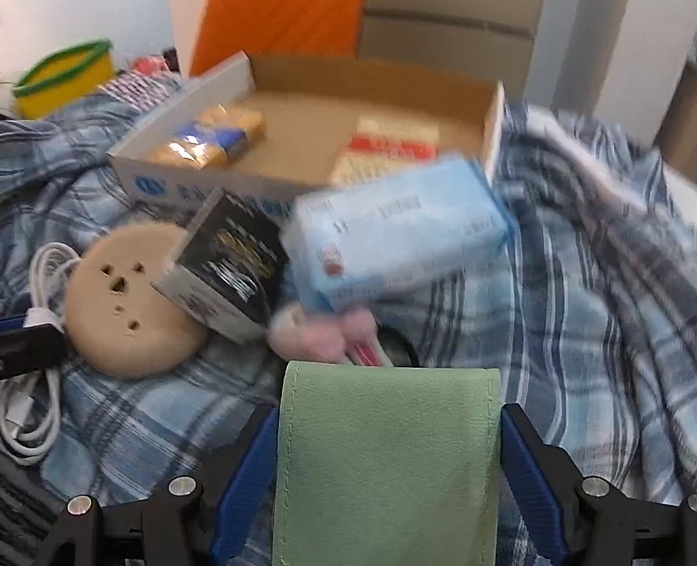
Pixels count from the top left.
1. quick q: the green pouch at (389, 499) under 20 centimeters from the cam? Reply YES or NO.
YES
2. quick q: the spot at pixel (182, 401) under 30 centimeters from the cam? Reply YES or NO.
YES
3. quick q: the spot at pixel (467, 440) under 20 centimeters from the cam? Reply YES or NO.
YES
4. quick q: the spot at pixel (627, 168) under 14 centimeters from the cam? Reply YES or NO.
NO
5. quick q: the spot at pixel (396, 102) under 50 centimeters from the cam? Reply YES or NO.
YES
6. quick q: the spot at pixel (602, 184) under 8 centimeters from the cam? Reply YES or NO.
NO
